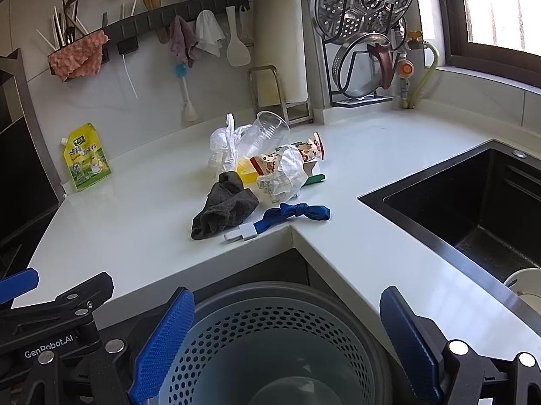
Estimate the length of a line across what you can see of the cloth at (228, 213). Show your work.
True size ≈ 5.4 cm
Edge pixels: (206, 200), (243, 222)
Size in pixels = √((243 − 206)² + (222 − 200)²) = 43 px
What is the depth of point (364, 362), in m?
0.259
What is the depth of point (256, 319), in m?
0.355
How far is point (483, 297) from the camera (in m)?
0.184
